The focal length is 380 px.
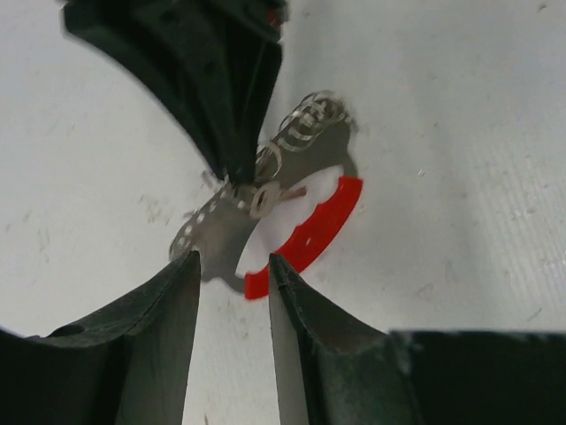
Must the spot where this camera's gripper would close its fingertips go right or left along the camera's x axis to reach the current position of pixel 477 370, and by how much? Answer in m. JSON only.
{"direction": "right", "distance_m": 0.035}

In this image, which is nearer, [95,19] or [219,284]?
[95,19]

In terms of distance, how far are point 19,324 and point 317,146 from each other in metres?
0.375

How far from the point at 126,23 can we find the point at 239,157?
0.084m

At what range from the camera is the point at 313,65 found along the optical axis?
295 millimetres

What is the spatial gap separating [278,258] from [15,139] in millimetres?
397

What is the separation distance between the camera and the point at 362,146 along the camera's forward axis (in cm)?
28.6

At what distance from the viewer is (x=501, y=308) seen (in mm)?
263

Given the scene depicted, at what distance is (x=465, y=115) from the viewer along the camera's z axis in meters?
0.267

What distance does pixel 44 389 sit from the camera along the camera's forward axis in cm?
4.0

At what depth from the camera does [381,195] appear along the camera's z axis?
28.3 cm

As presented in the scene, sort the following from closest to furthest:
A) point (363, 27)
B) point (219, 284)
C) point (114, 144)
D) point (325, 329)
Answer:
point (325, 329) → point (363, 27) → point (219, 284) → point (114, 144)

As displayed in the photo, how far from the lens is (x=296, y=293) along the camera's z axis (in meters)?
0.101

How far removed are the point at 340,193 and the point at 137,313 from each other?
22.1cm

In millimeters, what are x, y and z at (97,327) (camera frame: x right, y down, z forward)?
(-37, 23, 73)

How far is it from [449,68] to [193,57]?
0.188m

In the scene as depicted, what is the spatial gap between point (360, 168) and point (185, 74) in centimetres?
15.2

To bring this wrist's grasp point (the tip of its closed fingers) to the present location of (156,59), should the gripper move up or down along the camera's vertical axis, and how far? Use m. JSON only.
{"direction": "up", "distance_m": 0.087}

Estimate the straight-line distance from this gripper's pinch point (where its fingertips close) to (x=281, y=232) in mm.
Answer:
158

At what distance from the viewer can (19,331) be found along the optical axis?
1.280ft

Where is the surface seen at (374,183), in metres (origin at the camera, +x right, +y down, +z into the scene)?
(0.065, -0.021, 0.284)

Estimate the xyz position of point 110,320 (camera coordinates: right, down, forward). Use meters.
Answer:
(-0.037, 0.023, 0.078)

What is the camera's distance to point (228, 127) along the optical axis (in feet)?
0.631

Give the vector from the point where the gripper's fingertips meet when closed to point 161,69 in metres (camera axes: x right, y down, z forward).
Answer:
(-0.036, -0.084, 0.024)

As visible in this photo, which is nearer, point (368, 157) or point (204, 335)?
point (368, 157)

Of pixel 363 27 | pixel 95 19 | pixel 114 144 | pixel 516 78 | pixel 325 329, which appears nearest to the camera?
pixel 325 329

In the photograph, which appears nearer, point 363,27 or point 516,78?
point 516,78
